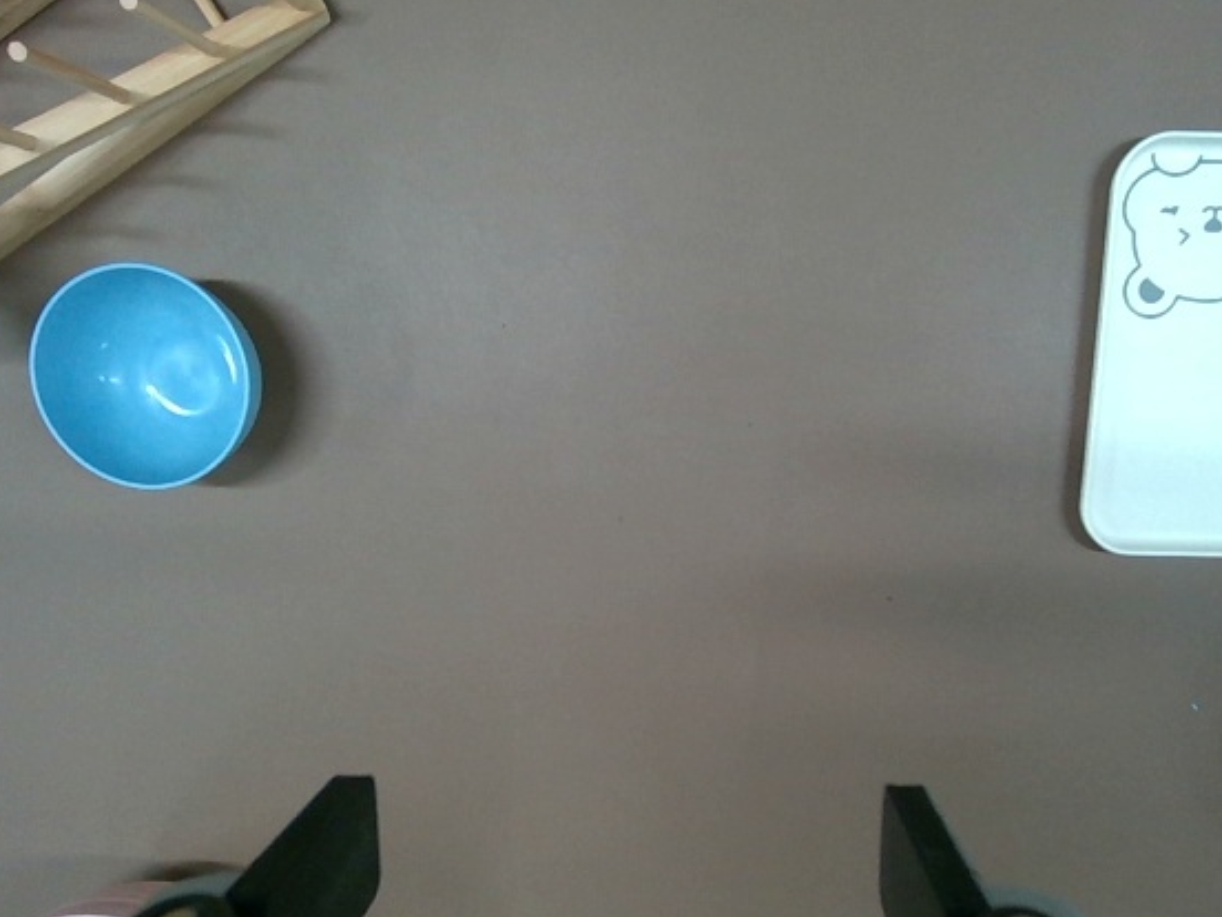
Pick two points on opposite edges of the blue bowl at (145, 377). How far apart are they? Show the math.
Real size ≈ 13.5 cm
Opposite edges: (77, 462), (206, 290)
Size in the image = √((206 - 77)² + (462 - 290)²) = 215 px
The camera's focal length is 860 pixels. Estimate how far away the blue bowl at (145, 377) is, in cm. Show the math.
Depth = focal length · real size / size in the image = 860 · 13.5 / 215 = 54.0 cm
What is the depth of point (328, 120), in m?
0.540
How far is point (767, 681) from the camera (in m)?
0.595
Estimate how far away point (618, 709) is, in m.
0.600
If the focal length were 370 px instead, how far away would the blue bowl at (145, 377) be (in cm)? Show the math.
Depth = focal length · real size / size in the image = 370 · 13.5 / 215 = 23.2 cm
